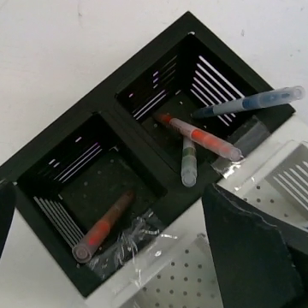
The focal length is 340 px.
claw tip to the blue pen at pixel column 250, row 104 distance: 13.2 cm
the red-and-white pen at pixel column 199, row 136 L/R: Right
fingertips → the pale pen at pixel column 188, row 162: 7.9 cm
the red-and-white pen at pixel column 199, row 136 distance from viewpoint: 23.3 cm
